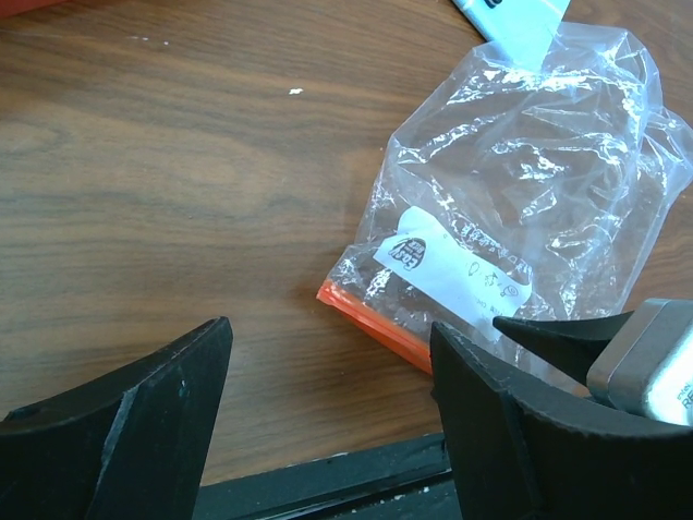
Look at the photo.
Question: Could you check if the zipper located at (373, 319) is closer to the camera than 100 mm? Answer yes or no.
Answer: no

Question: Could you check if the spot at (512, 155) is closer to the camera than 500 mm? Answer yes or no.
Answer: yes

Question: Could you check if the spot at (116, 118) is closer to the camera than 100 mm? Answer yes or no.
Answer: no

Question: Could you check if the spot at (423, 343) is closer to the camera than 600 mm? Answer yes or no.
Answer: yes

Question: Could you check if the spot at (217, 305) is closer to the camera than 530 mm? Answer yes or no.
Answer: yes

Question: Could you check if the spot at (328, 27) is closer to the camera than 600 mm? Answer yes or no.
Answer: yes

